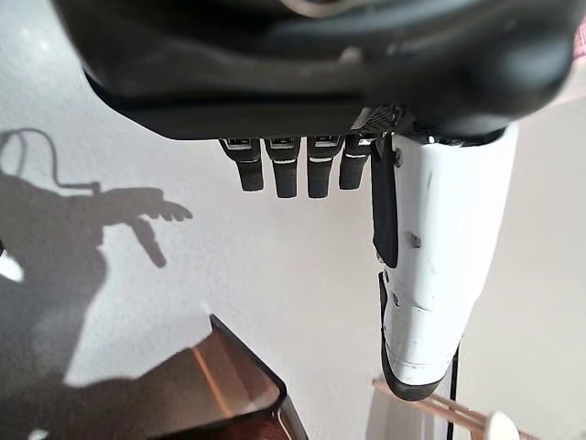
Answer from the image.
Along the camera's viewing axis, how much farther is the point at (x=362, y=317) than the point at (x=82, y=315)? (in inches) No need to be exact.

19 in.

Of the two, the point at (x=100, y=402) and the point at (x=559, y=215), which one is farther back?

The point at (x=559, y=215).

Could you check if the point at (x=157, y=206) is closer to the camera than 30 in? Reply YES or NO.

YES.

How far are the point at (x=100, y=402) and the point at (x=559, y=215) from each other? (in inches) No need to be exact.

61 in.

